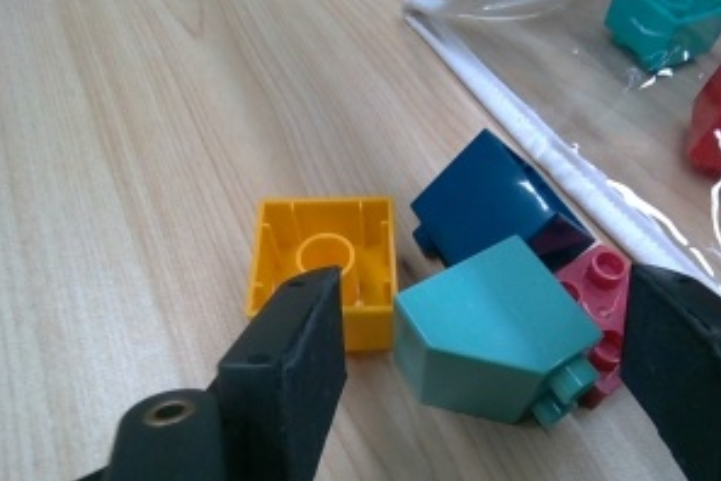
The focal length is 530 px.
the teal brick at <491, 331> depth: 10.3 centimetres
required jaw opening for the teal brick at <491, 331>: 4.1 centimetres
